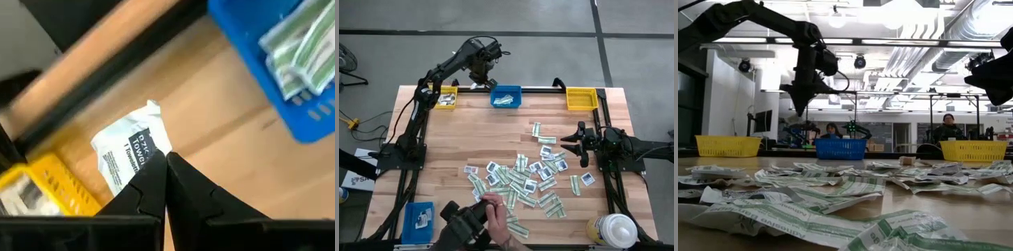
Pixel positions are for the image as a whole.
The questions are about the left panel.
### Is point x=223, y=130 further away from the camera than the white packet at x=128, y=150? Write 1 for yes and 0 for no.
1

### How much further away from here is point x=224, y=112 than point x=118, y=153?
~9.9 cm

### Distance from the white packet at x=128, y=150 to point x=325, y=205?
~21.6 cm

### From where the camera is, is point x=325, y=205 the more distant one compared to point x=6, y=59? Write 1 for yes and 0 for no.
0

